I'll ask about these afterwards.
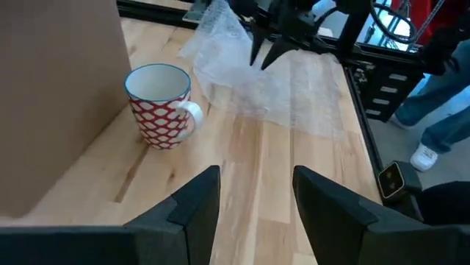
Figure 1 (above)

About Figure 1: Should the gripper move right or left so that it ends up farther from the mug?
right
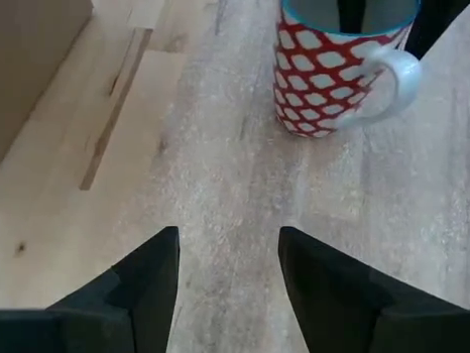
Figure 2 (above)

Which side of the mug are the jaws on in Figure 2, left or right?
left
